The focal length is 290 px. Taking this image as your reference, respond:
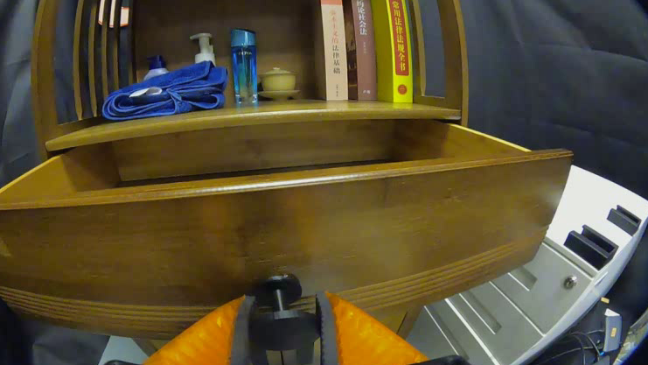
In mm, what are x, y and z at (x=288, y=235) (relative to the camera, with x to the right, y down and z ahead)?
(-19, 32, 151)

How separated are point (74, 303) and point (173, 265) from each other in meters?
0.10

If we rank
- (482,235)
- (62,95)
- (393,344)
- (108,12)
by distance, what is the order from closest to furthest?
1. (393,344)
2. (482,235)
3. (108,12)
4. (62,95)

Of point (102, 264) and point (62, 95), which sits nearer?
point (102, 264)

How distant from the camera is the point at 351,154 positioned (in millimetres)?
500

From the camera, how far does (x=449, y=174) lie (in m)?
0.17

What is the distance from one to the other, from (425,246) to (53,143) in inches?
16.31

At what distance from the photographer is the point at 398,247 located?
0.18 m

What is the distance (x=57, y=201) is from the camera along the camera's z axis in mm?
109

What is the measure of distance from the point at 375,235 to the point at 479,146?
229mm

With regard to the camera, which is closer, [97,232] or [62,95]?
[97,232]

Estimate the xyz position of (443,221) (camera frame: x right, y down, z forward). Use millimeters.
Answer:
(82, 30, 182)

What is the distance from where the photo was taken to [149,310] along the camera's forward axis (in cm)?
14.6

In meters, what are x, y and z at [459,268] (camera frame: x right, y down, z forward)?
(0.114, 0.079, 0.208)

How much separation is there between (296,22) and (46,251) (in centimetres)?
67.7

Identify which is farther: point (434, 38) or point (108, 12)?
point (434, 38)

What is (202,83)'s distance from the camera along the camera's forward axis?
0.37m

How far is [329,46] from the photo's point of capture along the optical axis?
17.98 inches

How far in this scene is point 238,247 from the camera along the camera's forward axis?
0.15 m

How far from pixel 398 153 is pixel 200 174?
34.6 cm

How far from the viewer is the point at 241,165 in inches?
18.02

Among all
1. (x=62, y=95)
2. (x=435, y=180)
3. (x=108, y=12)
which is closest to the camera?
(x=435, y=180)

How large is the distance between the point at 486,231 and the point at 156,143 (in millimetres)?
465
